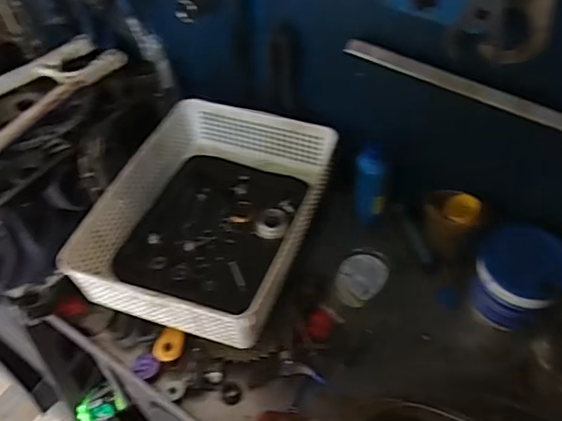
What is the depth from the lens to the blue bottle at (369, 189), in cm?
72.6
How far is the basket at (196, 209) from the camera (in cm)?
69.7
